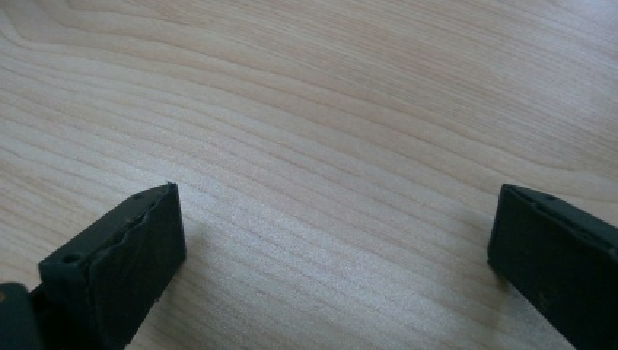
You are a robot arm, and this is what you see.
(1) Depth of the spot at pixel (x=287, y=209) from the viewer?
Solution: 10.3 cm
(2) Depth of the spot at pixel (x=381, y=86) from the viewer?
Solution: 12.5 cm
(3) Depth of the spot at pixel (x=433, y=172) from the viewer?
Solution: 10.8 cm
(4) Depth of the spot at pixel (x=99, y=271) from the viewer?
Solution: 5.3 cm
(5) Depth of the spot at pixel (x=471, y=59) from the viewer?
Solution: 13.2 cm
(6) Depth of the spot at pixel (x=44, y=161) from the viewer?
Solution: 11.2 cm
